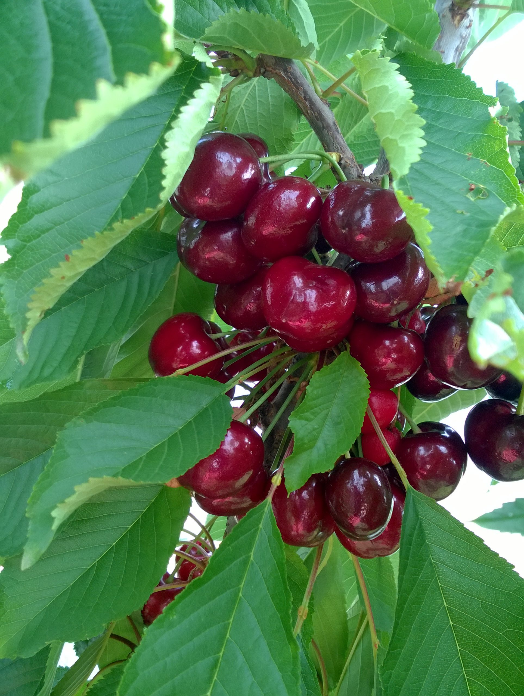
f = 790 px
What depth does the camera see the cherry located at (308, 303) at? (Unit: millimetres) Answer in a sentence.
The camera depth at the cherry located at (308, 303) is 231 millimeters.
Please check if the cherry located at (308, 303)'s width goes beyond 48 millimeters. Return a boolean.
false
